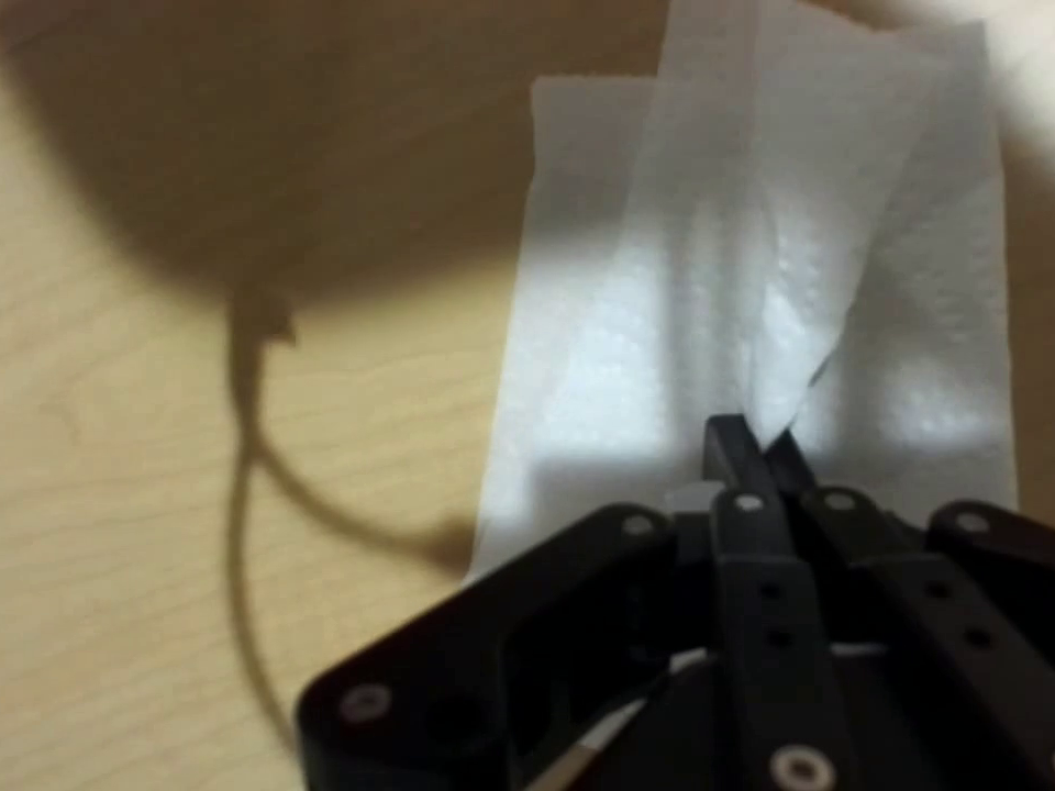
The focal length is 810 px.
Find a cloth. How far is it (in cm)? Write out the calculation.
Pixel: (603, 352)
Opposite edges: (515, 293), (1004, 270)
Size in the image = √((1004 − 515)² + (293 − 270)²) = 490 px
Real size ≈ 10.4 cm
Distance from the camera = focal length × real size ÷ size in the image = 810 × 10.4 ÷ 490 = 17.2 cm
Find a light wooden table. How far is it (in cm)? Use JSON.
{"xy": [374, 374], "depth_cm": 20.0}
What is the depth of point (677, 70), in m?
0.172
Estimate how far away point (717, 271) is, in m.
0.172
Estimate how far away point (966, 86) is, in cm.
16.0
